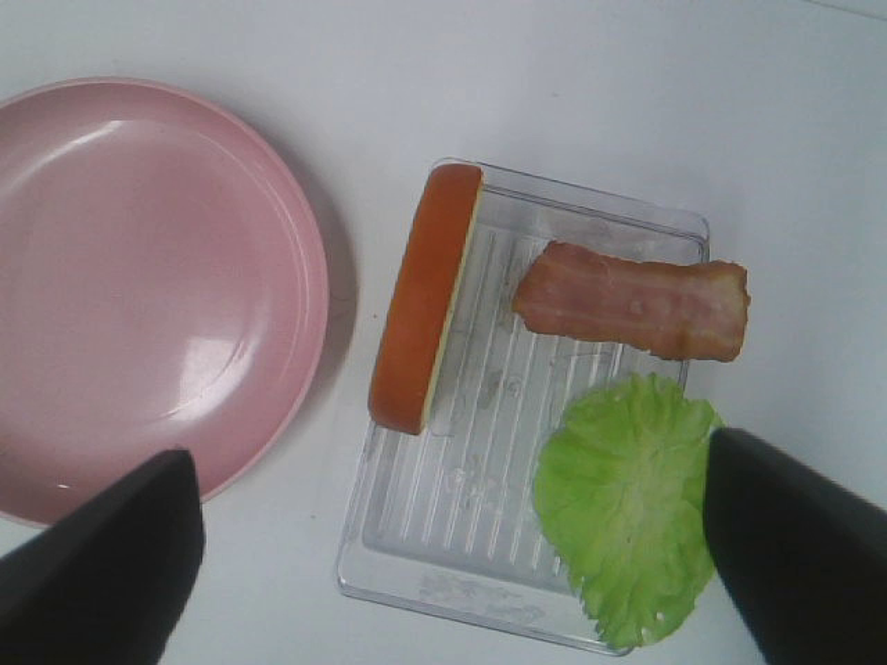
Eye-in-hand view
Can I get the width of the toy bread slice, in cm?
1.8 centimetres
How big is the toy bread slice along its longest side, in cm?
9.4 centimetres
